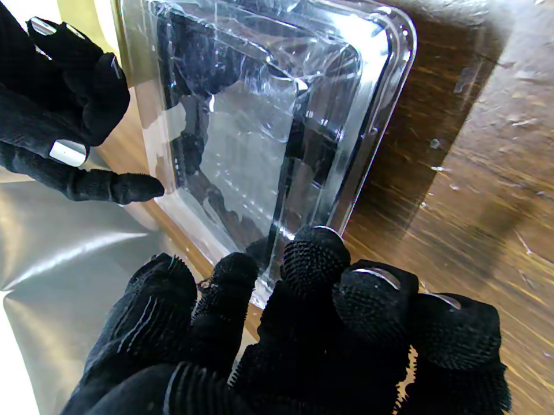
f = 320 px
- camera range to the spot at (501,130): 106 mm.
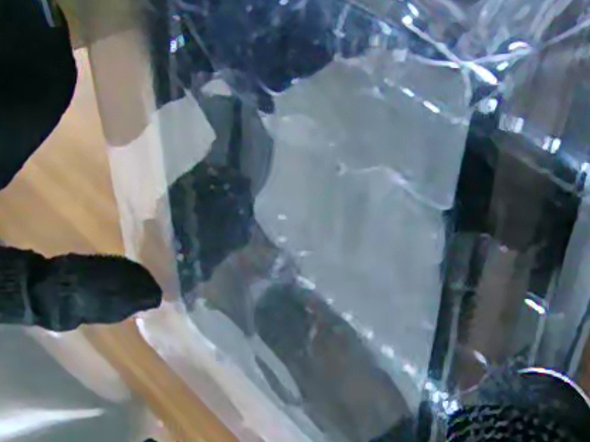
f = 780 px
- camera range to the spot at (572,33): 114 mm.
